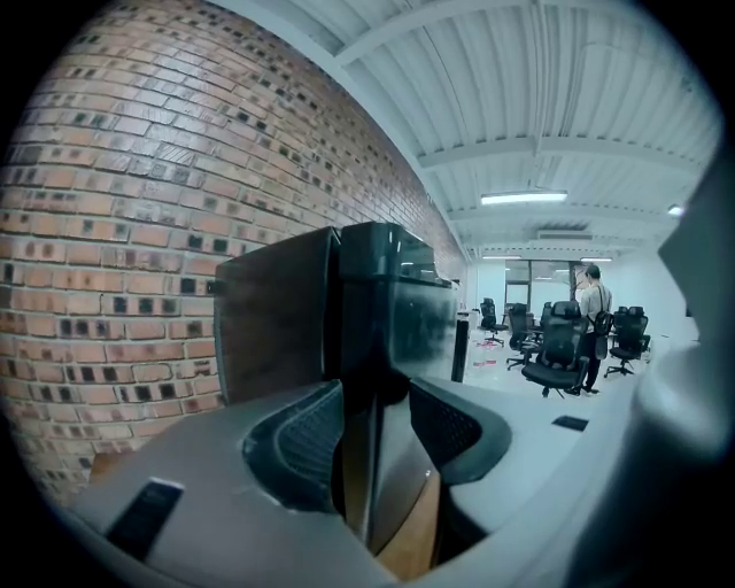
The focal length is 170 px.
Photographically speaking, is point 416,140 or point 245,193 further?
point 416,140

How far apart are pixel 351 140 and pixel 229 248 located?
920mm

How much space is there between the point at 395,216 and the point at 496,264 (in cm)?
441.9

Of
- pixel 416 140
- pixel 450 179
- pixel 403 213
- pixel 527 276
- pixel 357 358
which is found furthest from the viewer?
pixel 527 276

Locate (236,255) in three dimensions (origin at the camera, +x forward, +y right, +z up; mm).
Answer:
(466, -431, 101)

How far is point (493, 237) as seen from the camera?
12.412 ft

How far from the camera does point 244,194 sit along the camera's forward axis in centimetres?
46.2

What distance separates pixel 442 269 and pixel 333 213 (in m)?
2.277

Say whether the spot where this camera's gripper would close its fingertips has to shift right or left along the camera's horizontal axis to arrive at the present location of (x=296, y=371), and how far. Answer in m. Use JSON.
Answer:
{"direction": "left", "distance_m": 0.062}

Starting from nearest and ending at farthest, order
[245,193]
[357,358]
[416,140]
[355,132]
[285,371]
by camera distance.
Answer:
[357,358] → [285,371] → [245,193] → [355,132] → [416,140]

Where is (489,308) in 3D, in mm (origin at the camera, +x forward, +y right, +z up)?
(4065, 3093, -552)

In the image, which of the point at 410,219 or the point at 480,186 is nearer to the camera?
the point at 410,219

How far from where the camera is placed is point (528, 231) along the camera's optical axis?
10.561 ft

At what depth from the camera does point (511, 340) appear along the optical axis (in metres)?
2.446

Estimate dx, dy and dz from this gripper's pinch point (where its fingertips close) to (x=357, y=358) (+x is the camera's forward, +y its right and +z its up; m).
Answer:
(-0.014, -0.016, 0.012)

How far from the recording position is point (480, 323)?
4.180 metres

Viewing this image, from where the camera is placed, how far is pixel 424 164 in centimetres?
188.2

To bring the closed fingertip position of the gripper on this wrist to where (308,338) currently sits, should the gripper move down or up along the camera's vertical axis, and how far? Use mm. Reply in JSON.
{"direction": "up", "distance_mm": 21}

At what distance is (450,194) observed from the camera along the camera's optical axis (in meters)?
2.700

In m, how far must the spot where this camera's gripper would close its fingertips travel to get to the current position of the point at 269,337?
0.101

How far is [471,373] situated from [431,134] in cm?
320.3

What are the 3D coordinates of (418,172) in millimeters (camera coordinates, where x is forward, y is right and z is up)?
(1731, 525, 1299)

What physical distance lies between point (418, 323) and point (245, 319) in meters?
0.184

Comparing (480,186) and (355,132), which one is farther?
(480,186)

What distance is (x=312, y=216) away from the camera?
702 millimetres

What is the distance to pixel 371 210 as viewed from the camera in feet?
3.445

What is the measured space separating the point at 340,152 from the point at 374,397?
3.537 ft
